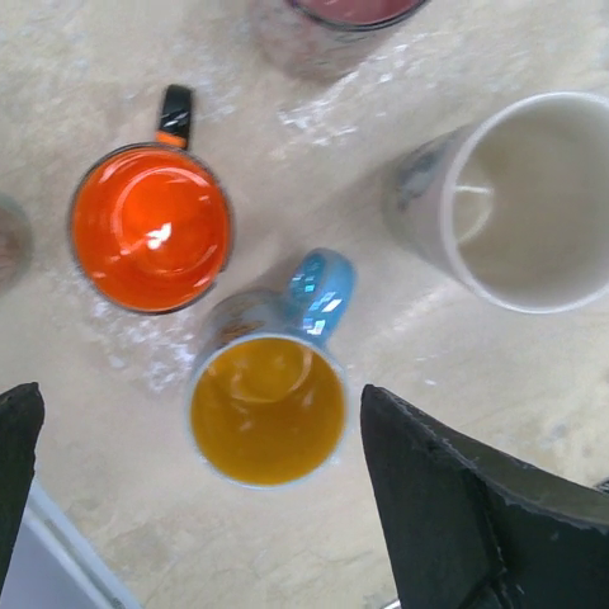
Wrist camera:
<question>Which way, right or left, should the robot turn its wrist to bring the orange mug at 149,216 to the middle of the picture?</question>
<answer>Left.</answer>
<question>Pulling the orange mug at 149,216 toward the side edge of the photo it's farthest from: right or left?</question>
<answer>Right.</answer>
